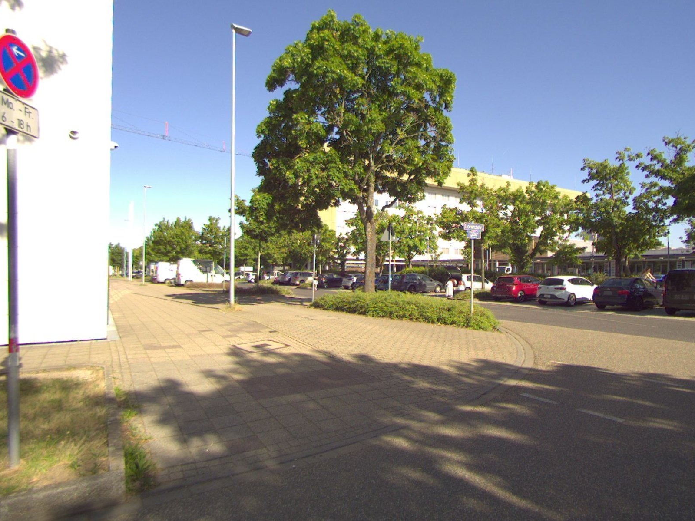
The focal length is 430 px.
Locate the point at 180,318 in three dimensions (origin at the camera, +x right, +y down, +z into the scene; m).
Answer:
(-4.24, 1.41, 11.00)

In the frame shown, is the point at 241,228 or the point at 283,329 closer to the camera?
the point at 283,329

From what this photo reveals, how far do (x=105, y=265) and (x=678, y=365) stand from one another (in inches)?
470

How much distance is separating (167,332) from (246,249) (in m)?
62.8

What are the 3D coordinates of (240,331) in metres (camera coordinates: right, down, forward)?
(-2.20, 1.42, 8.86)

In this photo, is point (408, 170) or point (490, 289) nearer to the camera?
point (408, 170)

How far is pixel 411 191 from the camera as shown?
1712cm

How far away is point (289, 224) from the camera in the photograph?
15.8 meters

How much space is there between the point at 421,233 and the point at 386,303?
33.5m

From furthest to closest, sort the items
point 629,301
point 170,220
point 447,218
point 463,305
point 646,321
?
point 170,220 → point 447,218 → point 629,301 → point 646,321 → point 463,305

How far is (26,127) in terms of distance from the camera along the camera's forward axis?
3240mm

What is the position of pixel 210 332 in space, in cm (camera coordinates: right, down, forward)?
(-278, 141, 877)

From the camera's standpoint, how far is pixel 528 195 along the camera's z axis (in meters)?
33.7

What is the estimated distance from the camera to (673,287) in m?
16.3

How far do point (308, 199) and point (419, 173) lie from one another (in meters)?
4.67

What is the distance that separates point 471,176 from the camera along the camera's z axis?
26265mm

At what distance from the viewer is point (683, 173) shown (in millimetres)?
21056

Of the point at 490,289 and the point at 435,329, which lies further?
the point at 490,289

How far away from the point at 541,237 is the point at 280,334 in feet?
102

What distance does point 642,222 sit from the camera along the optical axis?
25.4m

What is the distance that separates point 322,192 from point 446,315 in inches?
248

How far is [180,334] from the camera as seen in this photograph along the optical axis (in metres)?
8.49

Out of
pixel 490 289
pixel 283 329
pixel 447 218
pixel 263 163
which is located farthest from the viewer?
pixel 447 218
